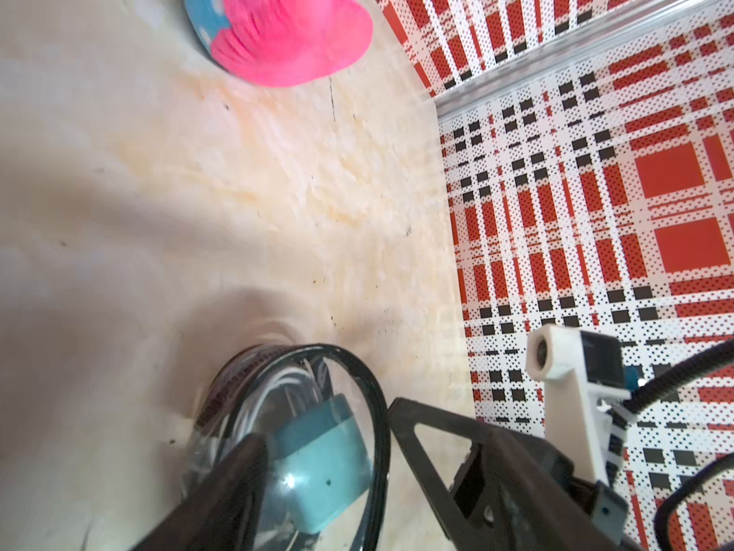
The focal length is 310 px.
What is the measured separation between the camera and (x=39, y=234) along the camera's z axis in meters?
0.107

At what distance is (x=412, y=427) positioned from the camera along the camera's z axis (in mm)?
170

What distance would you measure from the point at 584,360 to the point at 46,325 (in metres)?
0.257

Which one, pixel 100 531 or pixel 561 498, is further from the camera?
pixel 100 531

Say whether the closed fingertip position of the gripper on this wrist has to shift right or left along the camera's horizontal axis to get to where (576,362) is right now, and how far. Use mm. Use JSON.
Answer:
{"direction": "right", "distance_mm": 127}

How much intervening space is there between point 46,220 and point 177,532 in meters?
0.108

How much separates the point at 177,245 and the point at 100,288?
34 mm

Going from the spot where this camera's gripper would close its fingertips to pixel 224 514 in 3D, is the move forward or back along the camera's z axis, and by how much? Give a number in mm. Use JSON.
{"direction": "back", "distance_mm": 20}

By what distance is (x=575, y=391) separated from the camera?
18.3 centimetres

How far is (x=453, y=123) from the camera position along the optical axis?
678mm

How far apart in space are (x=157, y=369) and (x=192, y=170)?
0.296ft

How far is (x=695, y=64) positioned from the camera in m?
0.469

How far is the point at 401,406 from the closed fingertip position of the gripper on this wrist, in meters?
0.084

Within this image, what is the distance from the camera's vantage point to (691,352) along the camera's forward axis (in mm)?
431

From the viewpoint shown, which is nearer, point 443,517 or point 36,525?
point 36,525

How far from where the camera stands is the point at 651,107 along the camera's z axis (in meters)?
0.494

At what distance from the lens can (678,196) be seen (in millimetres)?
461

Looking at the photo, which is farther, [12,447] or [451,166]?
[451,166]

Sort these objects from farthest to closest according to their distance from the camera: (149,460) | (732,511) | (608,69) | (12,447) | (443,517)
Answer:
1. (608,69)
2. (732,511)
3. (443,517)
4. (149,460)
5. (12,447)

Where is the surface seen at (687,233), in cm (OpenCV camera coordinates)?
(48.1, -5.8, 44.9)

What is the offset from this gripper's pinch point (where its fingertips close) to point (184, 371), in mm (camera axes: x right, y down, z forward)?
(-83, -10, 43)

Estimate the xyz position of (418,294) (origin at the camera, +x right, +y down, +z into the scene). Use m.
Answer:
(0.065, 0.021, 0.382)

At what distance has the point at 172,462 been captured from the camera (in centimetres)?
12.9

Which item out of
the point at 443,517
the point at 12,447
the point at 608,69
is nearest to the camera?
the point at 12,447

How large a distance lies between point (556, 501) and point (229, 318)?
0.149 metres

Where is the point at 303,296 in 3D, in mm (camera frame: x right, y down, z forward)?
(-42, 13, 210)

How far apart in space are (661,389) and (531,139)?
0.537 meters
